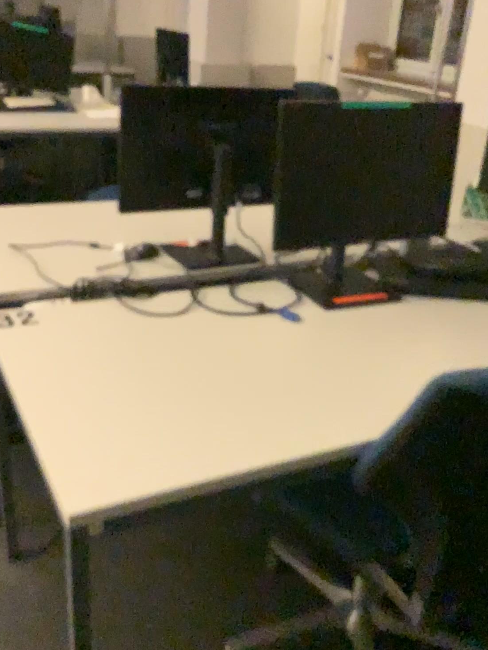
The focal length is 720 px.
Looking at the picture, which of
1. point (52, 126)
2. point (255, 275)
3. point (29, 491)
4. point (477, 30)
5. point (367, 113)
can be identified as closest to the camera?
point (367, 113)

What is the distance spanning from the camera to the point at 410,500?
133 centimetres

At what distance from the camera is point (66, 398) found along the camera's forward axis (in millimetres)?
1377

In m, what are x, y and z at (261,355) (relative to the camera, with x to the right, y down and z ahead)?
(0.04, 0.07, 1.61)

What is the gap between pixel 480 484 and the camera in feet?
4.39

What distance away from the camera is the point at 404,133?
1859mm

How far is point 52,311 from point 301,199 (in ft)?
2.21

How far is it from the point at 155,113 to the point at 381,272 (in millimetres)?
790

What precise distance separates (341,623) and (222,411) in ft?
2.47

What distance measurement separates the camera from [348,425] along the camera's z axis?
1.36m

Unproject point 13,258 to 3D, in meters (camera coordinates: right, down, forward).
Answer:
(-0.66, -0.19, 2.08)

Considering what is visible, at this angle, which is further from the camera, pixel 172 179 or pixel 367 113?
pixel 172 179

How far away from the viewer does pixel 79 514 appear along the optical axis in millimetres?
1103

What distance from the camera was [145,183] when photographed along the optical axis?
80.9 inches

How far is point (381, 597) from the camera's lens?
178 centimetres

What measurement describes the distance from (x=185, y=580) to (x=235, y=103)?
4.44 feet

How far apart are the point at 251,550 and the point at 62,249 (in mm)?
1056

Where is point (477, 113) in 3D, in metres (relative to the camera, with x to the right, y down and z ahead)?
(1.16, -1.05, 3.55)

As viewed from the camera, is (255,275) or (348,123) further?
(255,275)

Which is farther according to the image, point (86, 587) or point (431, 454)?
point (86, 587)

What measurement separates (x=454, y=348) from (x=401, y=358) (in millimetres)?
155

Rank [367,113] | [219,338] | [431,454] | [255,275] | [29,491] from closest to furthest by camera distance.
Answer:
1. [431,454]
2. [219,338]
3. [367,113]
4. [29,491]
5. [255,275]

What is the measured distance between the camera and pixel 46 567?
6.37 feet
